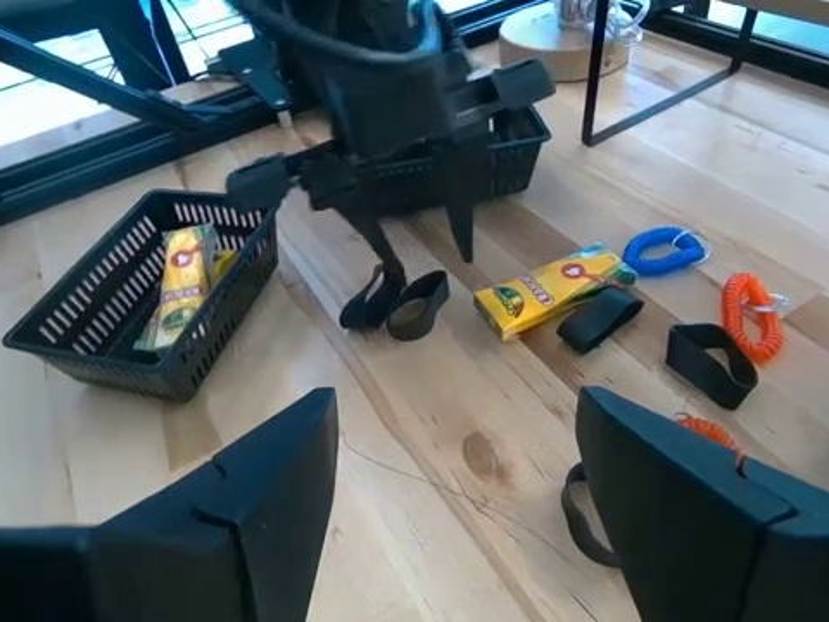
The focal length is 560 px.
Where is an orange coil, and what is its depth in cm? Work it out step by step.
Pixel: (743, 291)
Endpoints: (727, 283), (776, 353)
Span in pixels = sqrt((776 - 727)^2 + (353 - 283)^2) = 85 px
Physical span: about 5.1 cm
Distance = focal length * physical span / span in pixels = 560 * 5.1 / 85 = 33.6 cm
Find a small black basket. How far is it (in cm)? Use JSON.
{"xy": [406, 189], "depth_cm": 42.7}
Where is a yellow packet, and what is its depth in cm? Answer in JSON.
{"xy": [529, 299], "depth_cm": 34.5}
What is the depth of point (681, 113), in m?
0.508
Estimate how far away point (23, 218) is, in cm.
51.6
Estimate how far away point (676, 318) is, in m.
0.344
